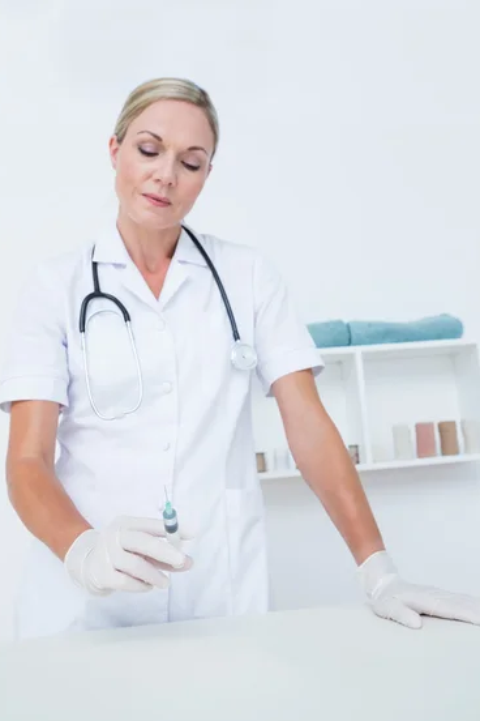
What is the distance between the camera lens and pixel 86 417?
51.1 inches

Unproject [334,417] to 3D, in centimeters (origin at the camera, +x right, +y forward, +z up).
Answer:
(30, 237, -18)

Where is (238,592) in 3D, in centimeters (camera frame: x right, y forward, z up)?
(0, 128, -40)

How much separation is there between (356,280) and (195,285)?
1.16 m

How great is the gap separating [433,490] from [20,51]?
6.61ft

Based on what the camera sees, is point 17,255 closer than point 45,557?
No

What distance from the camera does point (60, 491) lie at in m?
1.12

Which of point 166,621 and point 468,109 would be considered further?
point 468,109

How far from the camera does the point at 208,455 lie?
1301 millimetres

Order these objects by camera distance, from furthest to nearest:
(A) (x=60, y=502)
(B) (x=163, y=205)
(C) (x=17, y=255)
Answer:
(C) (x=17, y=255) → (B) (x=163, y=205) → (A) (x=60, y=502)

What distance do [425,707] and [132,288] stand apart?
2.99 feet

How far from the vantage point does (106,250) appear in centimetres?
141

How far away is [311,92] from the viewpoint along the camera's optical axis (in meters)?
2.56

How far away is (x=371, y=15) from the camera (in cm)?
263

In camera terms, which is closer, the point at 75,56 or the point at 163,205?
the point at 163,205

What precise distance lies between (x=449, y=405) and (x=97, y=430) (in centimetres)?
146

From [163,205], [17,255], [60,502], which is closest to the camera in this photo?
[60,502]

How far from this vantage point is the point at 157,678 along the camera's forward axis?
73 centimetres

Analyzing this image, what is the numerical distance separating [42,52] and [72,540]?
2.00 meters

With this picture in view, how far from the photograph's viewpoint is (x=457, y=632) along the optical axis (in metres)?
0.88

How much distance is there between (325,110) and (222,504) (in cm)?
173

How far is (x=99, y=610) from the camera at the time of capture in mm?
1217

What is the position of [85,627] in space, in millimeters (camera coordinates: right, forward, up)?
(-251, 1204, -433)
